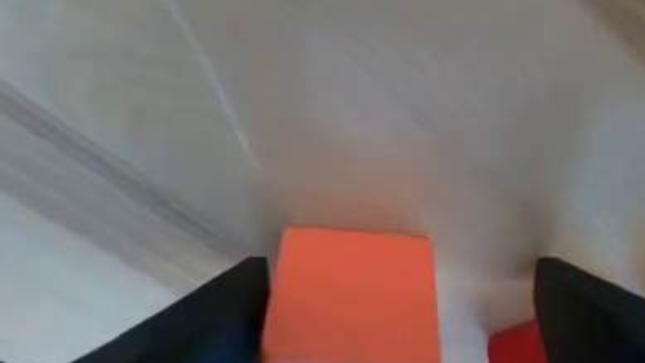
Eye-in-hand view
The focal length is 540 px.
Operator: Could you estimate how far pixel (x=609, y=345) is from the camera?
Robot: 7.9 centimetres
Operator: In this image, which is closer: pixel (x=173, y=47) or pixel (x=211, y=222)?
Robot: pixel (x=173, y=47)
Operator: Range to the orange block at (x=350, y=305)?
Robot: 9.2 centimetres
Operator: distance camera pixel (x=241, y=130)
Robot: 9.1 centimetres
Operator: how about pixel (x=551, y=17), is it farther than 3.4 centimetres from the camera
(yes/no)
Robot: yes
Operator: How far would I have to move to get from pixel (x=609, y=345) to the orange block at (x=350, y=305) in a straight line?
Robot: 4.1 centimetres
